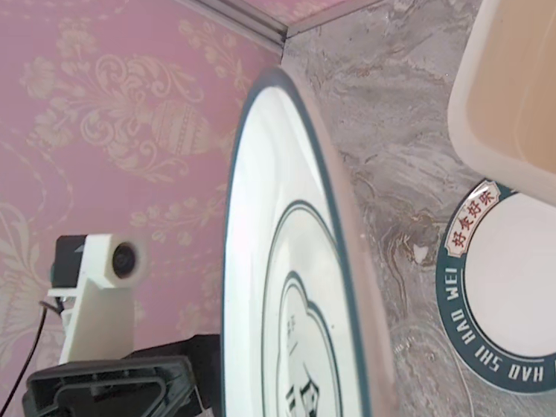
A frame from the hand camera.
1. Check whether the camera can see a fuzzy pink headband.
nope
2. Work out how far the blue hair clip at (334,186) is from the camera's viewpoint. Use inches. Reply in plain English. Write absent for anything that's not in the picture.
absent
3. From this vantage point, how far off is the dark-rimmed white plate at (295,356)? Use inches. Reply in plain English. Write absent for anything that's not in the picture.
I'd say 6.3 inches.
